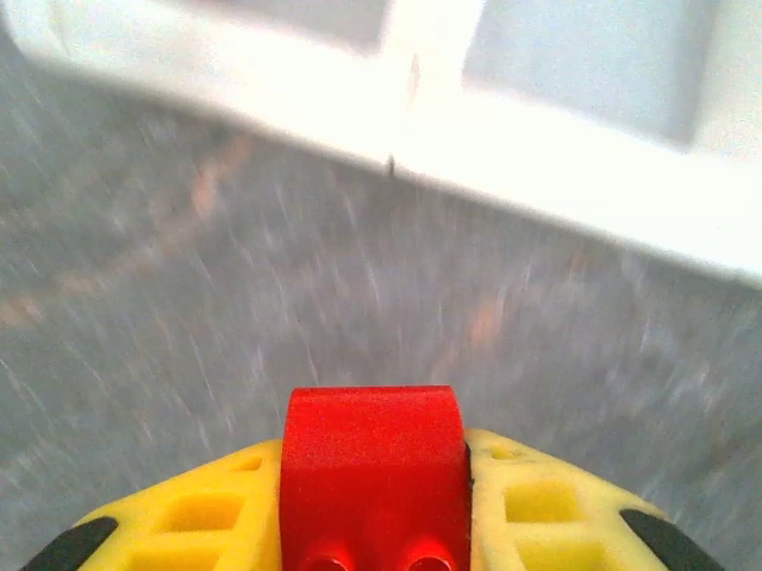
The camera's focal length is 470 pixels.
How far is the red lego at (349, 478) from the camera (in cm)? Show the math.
Real size: about 2.9 cm
Opposite edges: (281, 478), (468, 478)
Size in pixels = 468 - 281 = 187 px
Distance from the camera = focal length * real size / size in pixels = 470 * 2.9 / 187 = 7.3 cm
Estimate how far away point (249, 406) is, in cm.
16.2
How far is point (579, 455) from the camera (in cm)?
16.8
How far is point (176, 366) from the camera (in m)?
0.16
